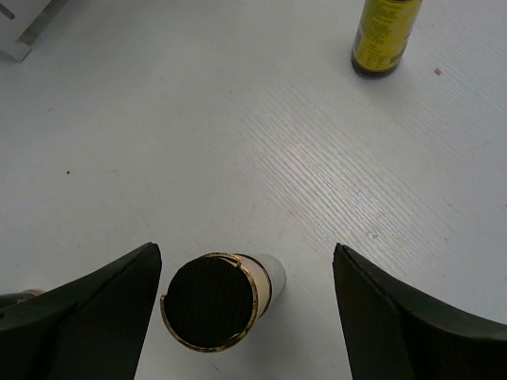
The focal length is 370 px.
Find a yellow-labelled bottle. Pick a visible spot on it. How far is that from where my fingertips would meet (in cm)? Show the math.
Where the fingertips would meet: pixel (246, 253), depth ~ 14.9 cm
Yellow-labelled bottle: pixel (389, 27), depth ~ 26.4 cm
Ahead = object depth - fingertip depth = 26.4 - 14.9 = 11.5 cm
Right of the fingertips ~ 9.8 cm
Down from the fingertips ~ -14.9 cm
Distance = sqrt(ahead**2 + right**2 + down**2) = sqrt(11.5**2 + 9.8**2 + (-14.9)**2) = 21.2 cm
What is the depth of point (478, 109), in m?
0.32
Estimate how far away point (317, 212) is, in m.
0.33
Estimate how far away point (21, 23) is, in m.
0.36
